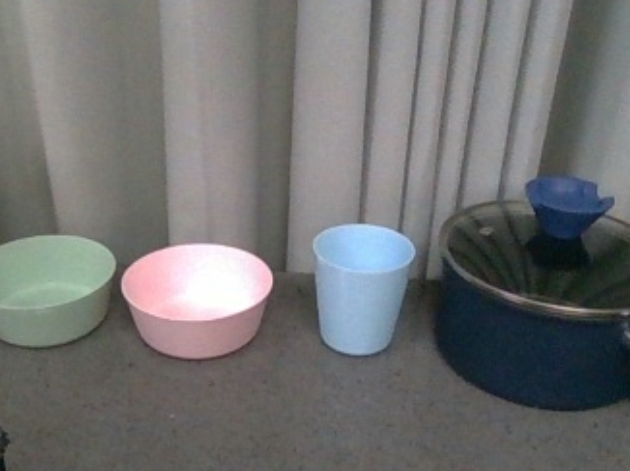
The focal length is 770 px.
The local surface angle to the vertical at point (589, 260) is 86 deg.
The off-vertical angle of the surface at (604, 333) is 3 deg.
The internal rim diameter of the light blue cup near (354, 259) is 3 inches.
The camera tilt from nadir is 64 deg.
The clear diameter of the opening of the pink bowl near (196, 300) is 4 inches.
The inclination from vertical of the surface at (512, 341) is 5 deg.
